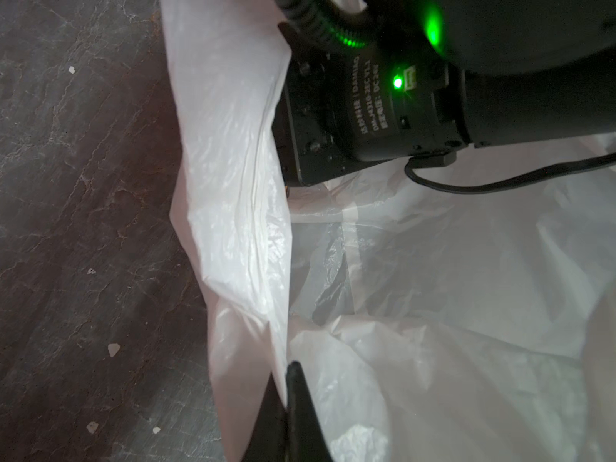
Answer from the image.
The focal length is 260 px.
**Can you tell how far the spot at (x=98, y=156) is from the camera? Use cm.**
approx. 21.4 cm

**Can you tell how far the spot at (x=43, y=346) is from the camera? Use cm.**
approx. 17.6 cm

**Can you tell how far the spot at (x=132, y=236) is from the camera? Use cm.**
approx. 20.6 cm

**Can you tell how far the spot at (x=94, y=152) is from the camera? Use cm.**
approx. 21.4 cm

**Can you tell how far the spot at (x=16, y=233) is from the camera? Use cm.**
approx. 18.8 cm

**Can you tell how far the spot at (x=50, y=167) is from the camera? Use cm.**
approx. 20.4 cm

